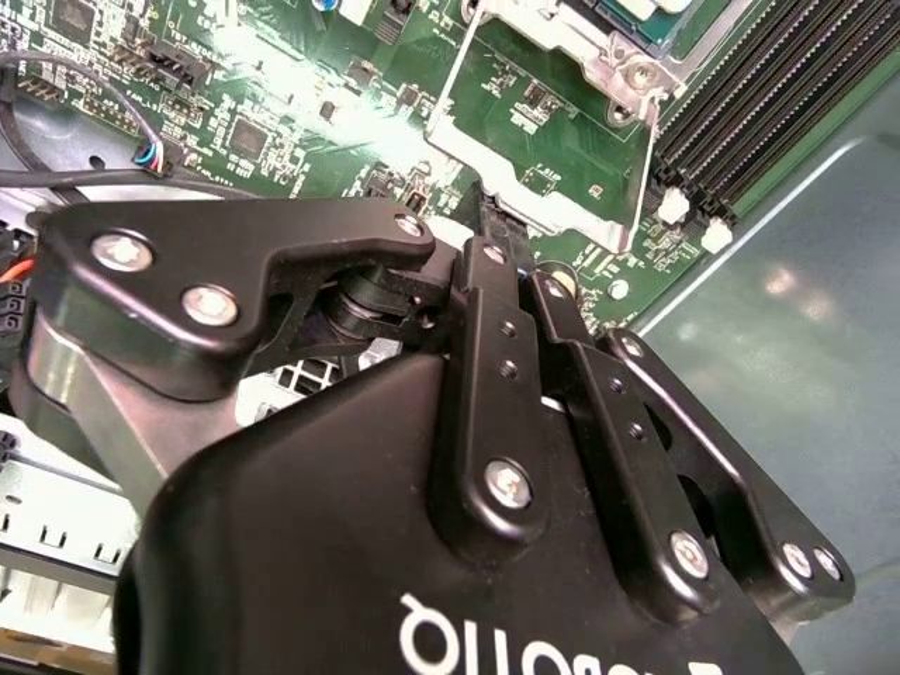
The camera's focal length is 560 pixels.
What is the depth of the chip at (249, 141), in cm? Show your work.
Real size ≈ 1.1 cm
Opposite edges: (232, 132), (263, 148)
Size in pixels = √((263 - 232)² + (148 - 132)²) = 35 px
Distance from the camera = focal length · real size / size in pixels = 560 · 1.1 / 35 = 17.6 cm
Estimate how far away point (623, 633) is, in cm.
6.8
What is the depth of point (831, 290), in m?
0.192
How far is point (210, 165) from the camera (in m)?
0.195
